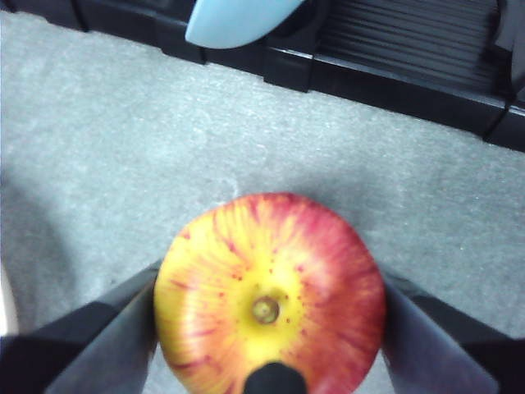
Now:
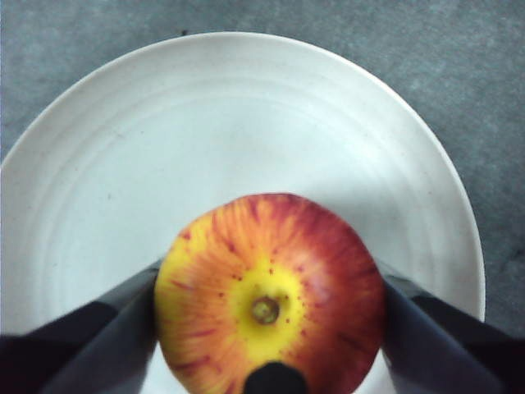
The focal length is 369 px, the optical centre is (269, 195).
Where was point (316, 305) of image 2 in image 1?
moved
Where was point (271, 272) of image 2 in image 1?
moved
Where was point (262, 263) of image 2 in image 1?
moved
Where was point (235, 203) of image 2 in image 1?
moved
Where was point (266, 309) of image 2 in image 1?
moved
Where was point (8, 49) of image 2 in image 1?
out of view
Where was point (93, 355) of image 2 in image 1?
on the gripper
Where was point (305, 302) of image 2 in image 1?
moved
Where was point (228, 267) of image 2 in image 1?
moved
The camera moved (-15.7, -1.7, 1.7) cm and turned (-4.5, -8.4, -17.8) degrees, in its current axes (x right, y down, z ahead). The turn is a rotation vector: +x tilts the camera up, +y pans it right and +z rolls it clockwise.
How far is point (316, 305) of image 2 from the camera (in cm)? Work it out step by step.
In image 1: it moved, so can't triangulate
Estimated depth ≈ 9.5 cm
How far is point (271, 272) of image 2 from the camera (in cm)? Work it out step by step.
In image 1: it moved, so can't triangulate
Estimated depth ≈ 9.7 cm
